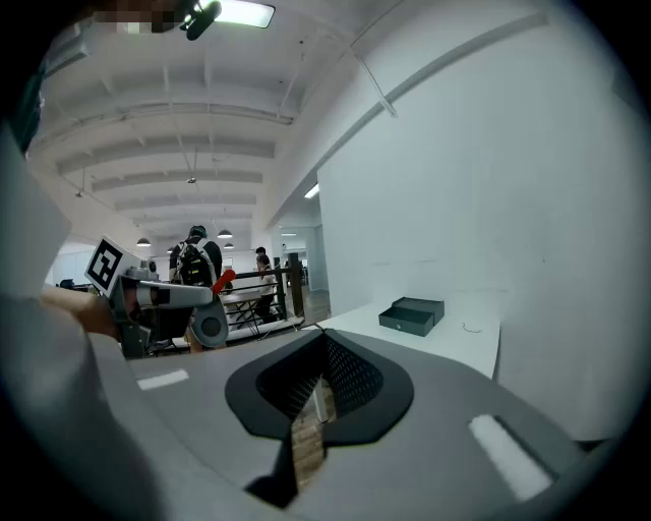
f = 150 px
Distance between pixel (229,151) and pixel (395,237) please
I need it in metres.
3.41 meters.
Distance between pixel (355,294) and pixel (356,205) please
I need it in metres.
0.71 meters.
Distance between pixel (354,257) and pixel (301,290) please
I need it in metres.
1.57 meters.
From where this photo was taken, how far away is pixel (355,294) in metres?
1.21 meters.
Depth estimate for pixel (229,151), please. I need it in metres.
2.39 meters.
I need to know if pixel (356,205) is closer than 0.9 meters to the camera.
No.
